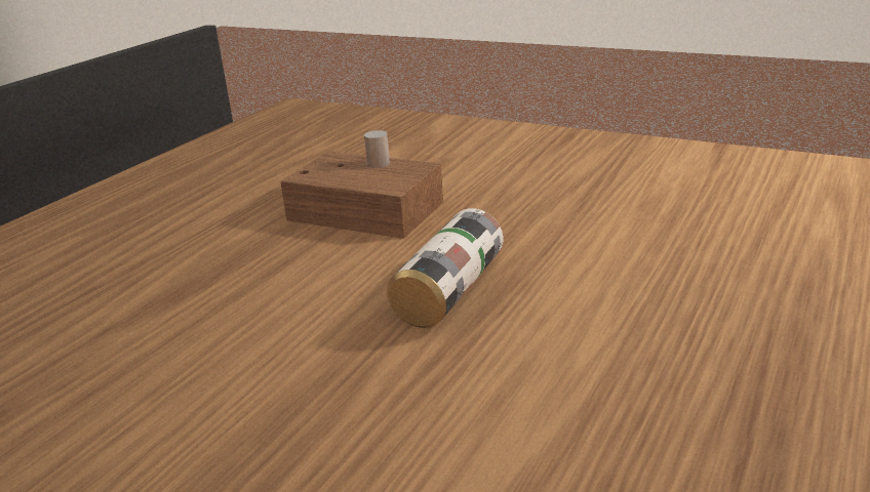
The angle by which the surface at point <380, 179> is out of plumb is 90°.
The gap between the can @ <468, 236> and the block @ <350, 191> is 6.4 centimetres.
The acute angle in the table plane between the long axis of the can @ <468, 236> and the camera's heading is 27°.
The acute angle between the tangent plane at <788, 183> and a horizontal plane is 0°.
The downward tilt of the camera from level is 27°.
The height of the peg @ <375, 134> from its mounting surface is 3.4 centimetres.
